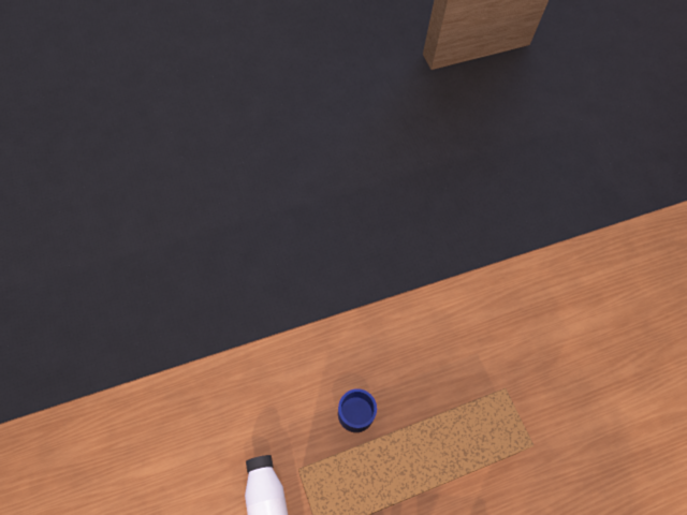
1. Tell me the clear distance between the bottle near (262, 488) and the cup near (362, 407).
9 centimetres
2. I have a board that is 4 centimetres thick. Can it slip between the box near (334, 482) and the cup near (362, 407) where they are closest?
no
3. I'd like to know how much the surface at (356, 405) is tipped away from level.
1 deg
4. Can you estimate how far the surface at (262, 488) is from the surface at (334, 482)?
9 centimetres
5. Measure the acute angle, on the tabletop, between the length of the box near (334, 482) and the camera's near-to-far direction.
65 deg
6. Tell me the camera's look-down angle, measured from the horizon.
64 deg
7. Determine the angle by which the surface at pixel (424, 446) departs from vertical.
90 deg
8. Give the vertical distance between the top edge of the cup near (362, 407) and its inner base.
3 centimetres
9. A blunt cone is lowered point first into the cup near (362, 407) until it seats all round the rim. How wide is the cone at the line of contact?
4 centimetres
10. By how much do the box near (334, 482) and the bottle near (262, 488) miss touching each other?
2 centimetres
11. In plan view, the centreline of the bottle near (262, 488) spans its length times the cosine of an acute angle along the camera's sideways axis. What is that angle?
77 deg
